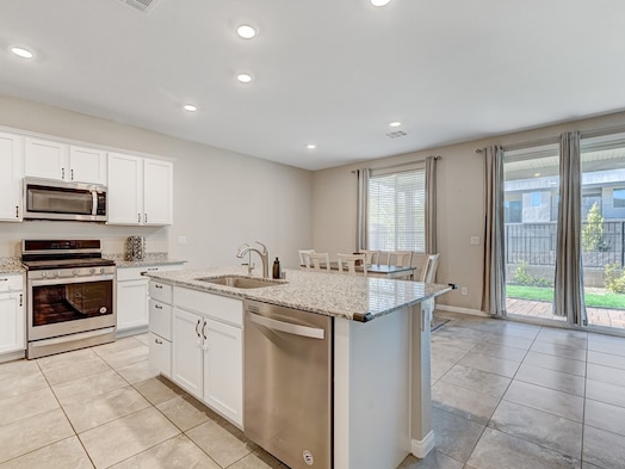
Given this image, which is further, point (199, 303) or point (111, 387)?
point (111, 387)

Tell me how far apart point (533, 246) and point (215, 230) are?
4.91 metres

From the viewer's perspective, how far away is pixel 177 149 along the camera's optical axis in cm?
490

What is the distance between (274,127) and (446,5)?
8.85 ft

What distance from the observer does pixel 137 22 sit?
232cm

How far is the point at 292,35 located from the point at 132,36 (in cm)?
123

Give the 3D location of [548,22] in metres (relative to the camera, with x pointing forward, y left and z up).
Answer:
(2.43, -1.68, 1.52)

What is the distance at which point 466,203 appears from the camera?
5290mm

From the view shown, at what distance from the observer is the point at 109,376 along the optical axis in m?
2.74

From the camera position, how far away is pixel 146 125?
4.37 m

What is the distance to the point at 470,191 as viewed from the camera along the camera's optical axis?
526 cm

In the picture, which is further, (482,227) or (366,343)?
(482,227)

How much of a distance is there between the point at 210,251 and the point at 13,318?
8.78 feet

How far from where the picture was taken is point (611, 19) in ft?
7.95

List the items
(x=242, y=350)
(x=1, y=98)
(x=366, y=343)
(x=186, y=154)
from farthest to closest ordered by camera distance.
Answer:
1. (x=186, y=154)
2. (x=1, y=98)
3. (x=242, y=350)
4. (x=366, y=343)

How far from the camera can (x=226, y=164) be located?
18.4ft

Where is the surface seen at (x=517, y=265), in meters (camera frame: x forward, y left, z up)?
(5.02, -3.08, -0.48)

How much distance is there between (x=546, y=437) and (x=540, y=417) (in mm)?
257

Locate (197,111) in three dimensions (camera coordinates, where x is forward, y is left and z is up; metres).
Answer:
(3.91, 1.40, 1.49)

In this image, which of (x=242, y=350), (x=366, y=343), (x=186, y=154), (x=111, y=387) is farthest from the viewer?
(x=186, y=154)

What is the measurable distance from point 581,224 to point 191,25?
4971mm

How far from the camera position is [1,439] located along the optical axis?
6.05 feet

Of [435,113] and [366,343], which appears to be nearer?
[366,343]
